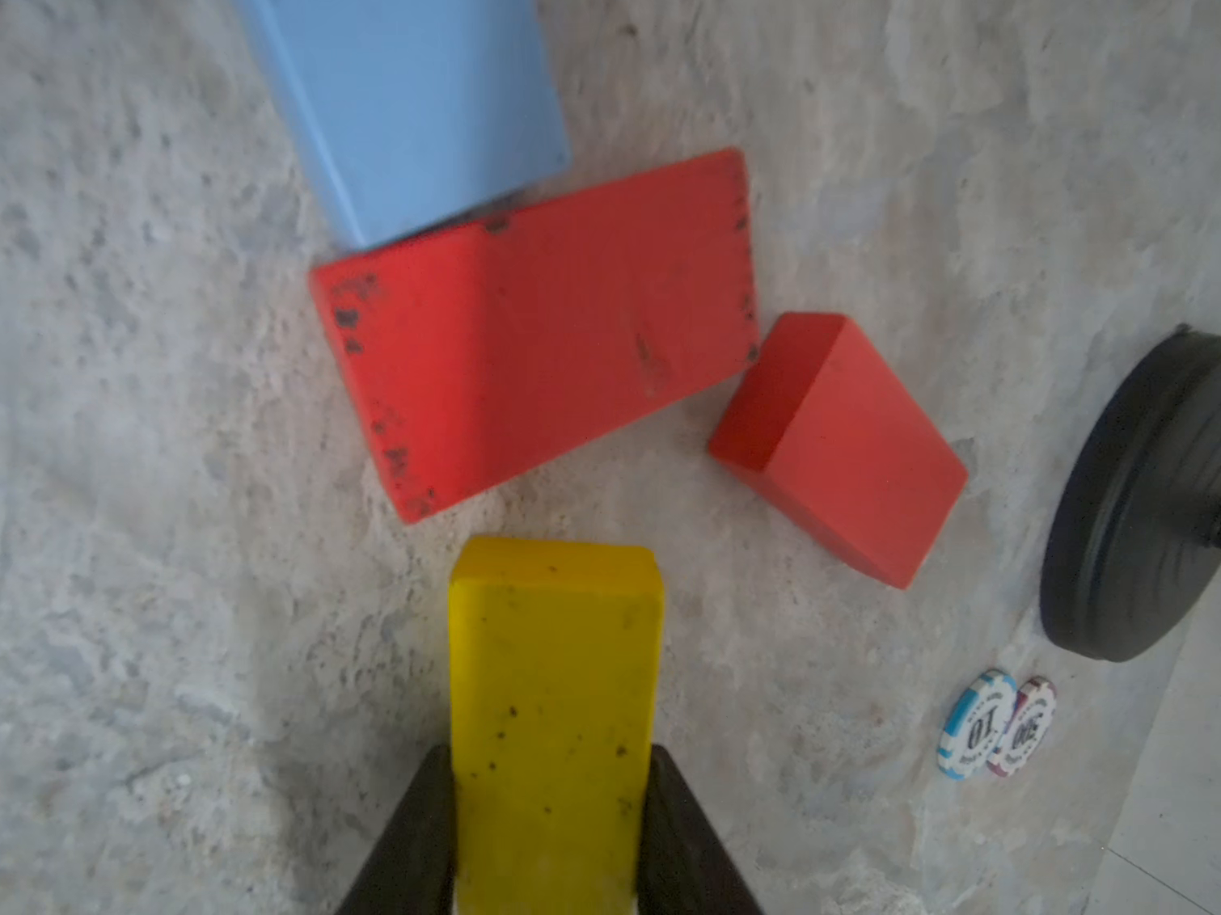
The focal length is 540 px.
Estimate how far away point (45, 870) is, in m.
0.075
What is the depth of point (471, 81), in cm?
6.0
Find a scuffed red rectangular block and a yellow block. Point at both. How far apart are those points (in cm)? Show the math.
Scuffed red rectangular block: at (517, 331), depth ≈ 6.9 cm
Yellow block: at (555, 609), depth ≈ 7.5 cm
Difference across the image ≈ 3.5 cm
Depth difference = 7.5 − 6.9 = 0.6 cm
Total distance = √(difference across the image² + depth difference²) = √(3.5² + 0.6²) = 3.6 cm
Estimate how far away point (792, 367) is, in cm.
9.9
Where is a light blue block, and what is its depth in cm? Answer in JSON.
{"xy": [399, 51], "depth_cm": 5.7}
